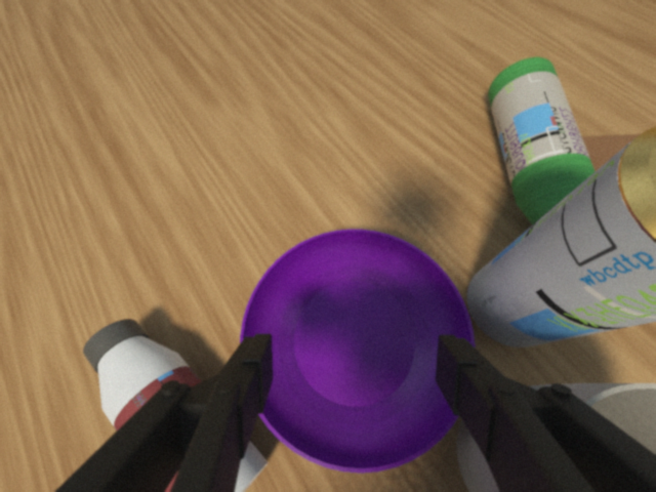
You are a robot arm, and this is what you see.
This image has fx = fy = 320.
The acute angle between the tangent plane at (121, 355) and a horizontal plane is 27°.
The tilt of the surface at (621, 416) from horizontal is 88°.
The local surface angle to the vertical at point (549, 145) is 67°.
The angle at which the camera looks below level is 66°.
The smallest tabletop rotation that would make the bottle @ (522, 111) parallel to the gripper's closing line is 90°.
